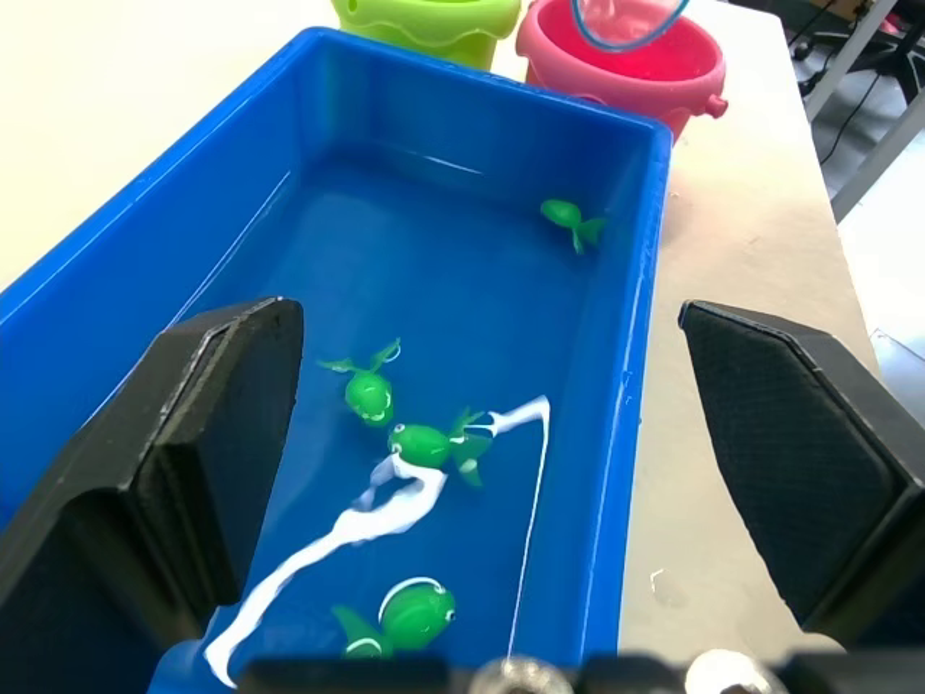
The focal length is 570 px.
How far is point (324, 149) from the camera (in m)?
0.300
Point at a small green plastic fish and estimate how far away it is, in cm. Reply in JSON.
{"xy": [560, 213], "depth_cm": 28.9}
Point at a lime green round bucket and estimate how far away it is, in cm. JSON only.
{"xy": [451, 29], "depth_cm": 28.8}
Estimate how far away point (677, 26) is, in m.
0.320
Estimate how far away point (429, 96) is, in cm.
28.0
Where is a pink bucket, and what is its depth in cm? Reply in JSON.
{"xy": [685, 51], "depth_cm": 31.8}
